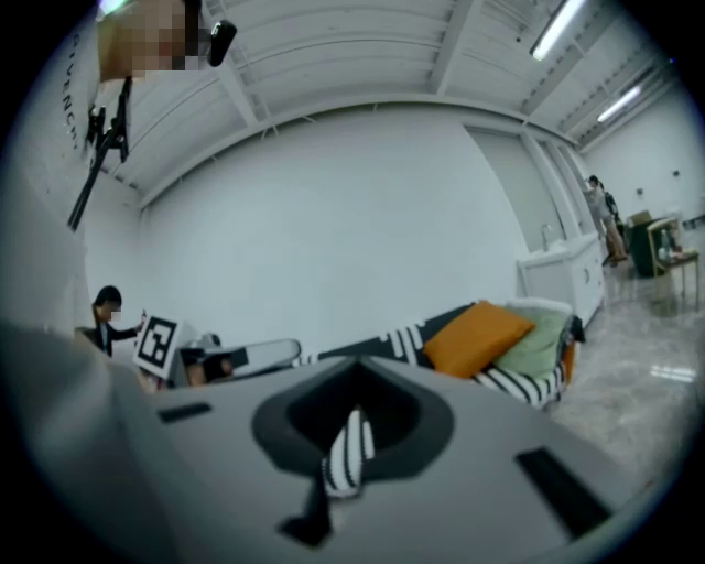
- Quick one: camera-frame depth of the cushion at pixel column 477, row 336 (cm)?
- about 68.1 cm
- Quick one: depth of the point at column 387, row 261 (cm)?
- about 112.0 cm
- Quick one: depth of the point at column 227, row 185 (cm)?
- about 121.6 cm
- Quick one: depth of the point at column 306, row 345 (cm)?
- about 105.8 cm
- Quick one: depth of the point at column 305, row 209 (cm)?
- about 117.1 cm
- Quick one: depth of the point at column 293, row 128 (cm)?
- about 128.1 cm
